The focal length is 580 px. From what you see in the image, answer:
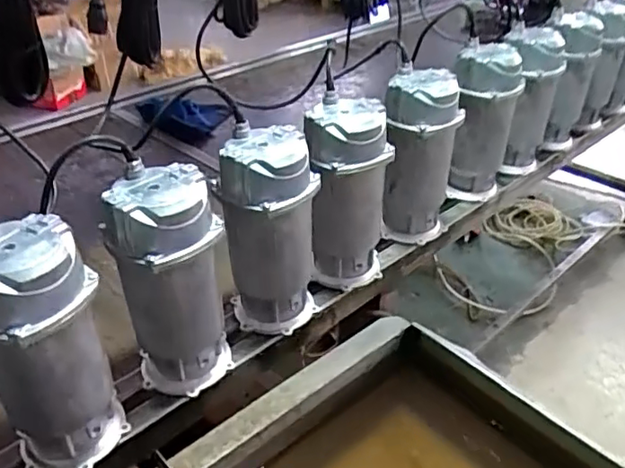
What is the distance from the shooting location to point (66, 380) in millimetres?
615

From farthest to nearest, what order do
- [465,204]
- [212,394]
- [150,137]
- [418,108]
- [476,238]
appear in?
[476,238] → [150,137] → [465,204] → [418,108] → [212,394]

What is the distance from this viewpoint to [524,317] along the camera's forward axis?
203.5 cm

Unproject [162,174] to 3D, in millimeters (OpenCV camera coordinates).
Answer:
(-184, -73, 703)

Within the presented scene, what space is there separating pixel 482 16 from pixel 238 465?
1866 mm

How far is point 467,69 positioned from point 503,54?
0.252 ft

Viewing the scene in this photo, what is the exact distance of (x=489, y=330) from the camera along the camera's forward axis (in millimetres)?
1834

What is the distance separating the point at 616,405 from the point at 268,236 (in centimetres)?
152.0

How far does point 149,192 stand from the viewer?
67.7cm

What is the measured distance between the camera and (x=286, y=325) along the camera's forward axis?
0.897m

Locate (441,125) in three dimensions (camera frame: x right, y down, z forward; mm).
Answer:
(215, -182, 974)

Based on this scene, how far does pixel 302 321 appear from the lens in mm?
913

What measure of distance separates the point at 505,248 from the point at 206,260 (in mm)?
2052

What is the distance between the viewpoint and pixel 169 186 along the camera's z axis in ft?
2.252

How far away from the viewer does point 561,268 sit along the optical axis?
2.051 meters

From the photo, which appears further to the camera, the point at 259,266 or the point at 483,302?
the point at 483,302

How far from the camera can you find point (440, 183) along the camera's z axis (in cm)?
105.2

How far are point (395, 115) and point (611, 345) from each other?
4.859 ft

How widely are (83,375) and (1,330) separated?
11.1 centimetres

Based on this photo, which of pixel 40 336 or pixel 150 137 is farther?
pixel 150 137

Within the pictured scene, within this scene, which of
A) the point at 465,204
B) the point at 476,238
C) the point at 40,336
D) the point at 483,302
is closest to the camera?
the point at 40,336

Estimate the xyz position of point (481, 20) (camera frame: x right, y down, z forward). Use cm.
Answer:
(60.5, -76.6, 208.8)

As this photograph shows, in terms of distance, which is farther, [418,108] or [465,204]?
[465,204]
